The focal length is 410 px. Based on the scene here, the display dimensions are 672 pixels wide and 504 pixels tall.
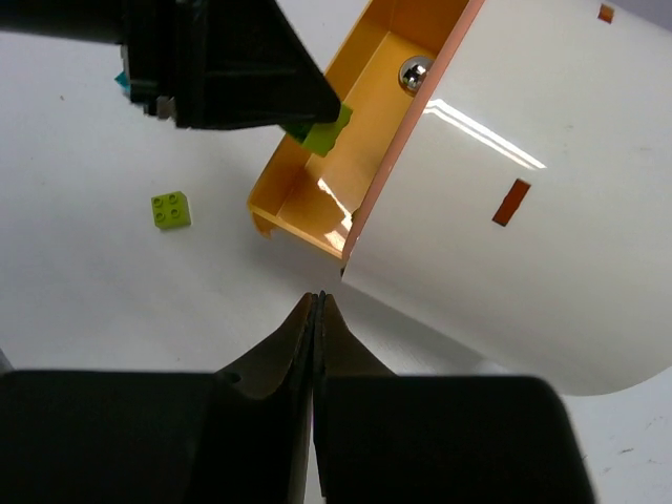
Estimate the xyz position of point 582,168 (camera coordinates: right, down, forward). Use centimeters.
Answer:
(10.8, -3.9, 17.9)

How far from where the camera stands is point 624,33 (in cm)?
19.4

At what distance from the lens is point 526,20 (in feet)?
0.627

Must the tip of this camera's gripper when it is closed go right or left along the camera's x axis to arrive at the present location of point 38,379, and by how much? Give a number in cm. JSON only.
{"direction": "left", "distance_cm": 1.8}

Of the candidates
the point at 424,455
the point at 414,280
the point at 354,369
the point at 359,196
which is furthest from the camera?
the point at 359,196

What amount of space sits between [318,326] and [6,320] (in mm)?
464

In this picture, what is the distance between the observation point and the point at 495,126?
7.28 inches

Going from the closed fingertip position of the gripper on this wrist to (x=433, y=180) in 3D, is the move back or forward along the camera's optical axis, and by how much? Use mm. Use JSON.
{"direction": "forward", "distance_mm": 43}

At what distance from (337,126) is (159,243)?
0.941ft

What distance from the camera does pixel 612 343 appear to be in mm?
180

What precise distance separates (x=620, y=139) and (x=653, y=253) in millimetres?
52

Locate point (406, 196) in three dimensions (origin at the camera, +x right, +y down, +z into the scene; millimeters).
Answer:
(34, -30, 199)

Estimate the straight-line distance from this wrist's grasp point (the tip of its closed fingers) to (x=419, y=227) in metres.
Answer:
0.079

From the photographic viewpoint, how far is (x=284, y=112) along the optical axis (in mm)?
202

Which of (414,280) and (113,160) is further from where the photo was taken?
(113,160)

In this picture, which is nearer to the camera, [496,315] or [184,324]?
[496,315]

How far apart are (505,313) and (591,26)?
5.59 inches

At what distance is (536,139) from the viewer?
0.182m

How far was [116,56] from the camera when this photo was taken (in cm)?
48.4

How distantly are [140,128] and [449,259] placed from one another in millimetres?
410

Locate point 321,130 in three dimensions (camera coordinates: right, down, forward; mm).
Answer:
(-8, -71, 228)

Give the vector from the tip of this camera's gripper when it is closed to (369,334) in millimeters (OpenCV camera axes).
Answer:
(39, 60, 263)

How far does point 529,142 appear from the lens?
183mm

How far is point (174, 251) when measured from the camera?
435 mm

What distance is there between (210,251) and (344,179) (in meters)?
0.179

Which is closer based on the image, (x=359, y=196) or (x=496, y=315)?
(x=496, y=315)

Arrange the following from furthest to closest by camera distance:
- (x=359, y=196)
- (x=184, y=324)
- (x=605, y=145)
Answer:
(x=184, y=324), (x=359, y=196), (x=605, y=145)
